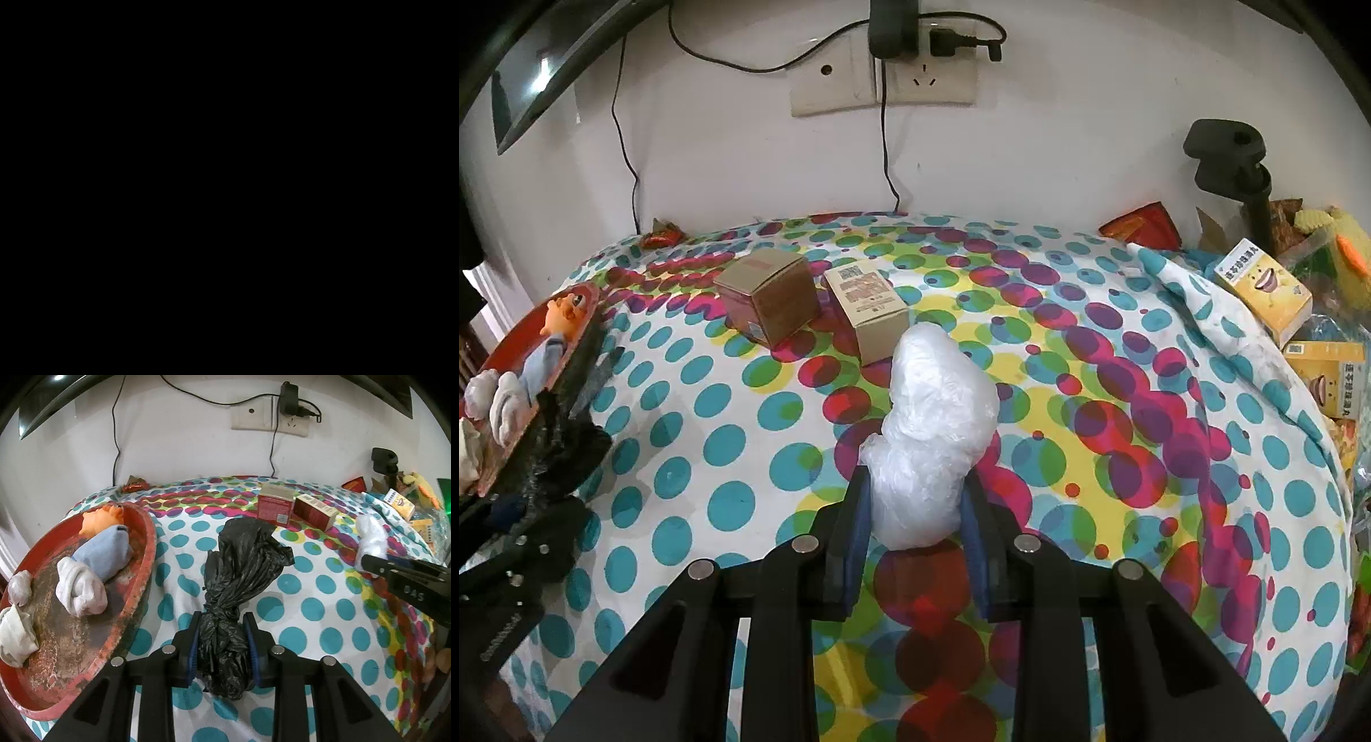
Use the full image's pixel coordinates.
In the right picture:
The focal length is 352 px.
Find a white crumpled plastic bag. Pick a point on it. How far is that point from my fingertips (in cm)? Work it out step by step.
Where the fingertips would meet: pixel (916, 484), depth ~ 12.9 cm
White crumpled plastic bag: pixel (938, 428), depth ~ 10.4 cm
Ahead = object depth - fingertip depth = 10.4 - 12.9 = -2.5 cm
Right of the fingertips ~ 0.6 cm
Down from the fingertips ~ -2.4 cm
Total distance = sqrt(ahead**2 + right**2 + down**2) = sqrt((-2.5)**2 + 0.6**2 + (-2.4)**2) = 3.5 cm
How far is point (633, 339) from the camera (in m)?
0.220
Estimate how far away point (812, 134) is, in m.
0.265
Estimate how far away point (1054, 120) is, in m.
0.224
